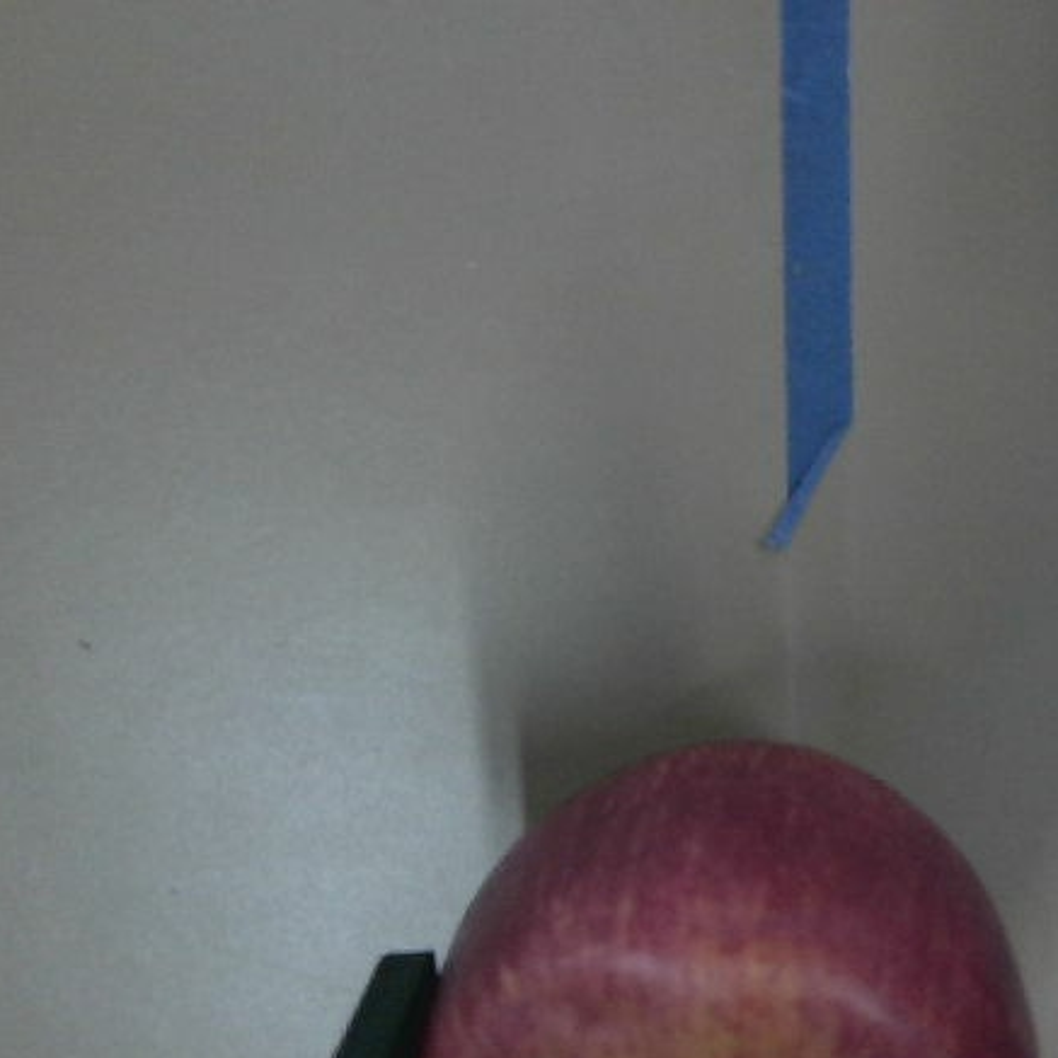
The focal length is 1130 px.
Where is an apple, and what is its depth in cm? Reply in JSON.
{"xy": [737, 957], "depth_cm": 11.3}
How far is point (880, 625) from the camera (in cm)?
17.0
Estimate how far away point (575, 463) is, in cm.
16.8
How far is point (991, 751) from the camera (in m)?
0.17
